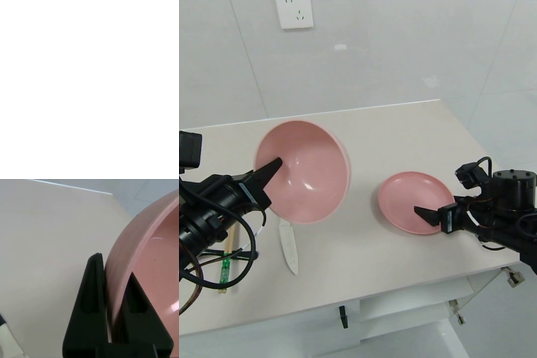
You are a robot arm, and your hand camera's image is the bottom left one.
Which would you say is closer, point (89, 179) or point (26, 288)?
point (26, 288)

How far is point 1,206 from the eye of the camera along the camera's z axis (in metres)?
0.42

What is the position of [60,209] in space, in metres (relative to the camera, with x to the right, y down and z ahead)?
(-0.086, -0.176, 0.531)

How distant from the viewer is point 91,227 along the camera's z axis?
0.55 m

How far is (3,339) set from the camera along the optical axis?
232 mm

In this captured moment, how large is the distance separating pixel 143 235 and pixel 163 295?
0.10 metres

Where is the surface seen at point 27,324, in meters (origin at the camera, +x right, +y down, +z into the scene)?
(-0.093, 0.084, 0.269)

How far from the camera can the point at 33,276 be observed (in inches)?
13.09

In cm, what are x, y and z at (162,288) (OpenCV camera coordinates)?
(6.5, 1.8, 15.5)

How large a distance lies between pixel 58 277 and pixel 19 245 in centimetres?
10.5

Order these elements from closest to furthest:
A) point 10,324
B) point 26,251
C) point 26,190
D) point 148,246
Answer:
point 148,246
point 10,324
point 26,251
point 26,190

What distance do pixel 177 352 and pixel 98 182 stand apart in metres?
0.68

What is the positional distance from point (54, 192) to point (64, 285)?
0.35m

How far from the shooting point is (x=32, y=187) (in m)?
0.52

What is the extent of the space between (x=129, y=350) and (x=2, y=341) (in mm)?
224

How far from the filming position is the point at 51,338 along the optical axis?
0.889 ft

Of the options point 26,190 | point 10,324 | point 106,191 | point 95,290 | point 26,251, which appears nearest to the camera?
point 95,290

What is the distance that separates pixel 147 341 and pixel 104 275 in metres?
0.04

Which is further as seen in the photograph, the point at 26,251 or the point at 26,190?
the point at 26,190

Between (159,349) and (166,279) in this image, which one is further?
(166,279)

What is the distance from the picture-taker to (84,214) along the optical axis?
579 mm

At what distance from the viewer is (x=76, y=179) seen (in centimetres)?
61.4

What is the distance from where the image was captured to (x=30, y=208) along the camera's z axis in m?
0.47
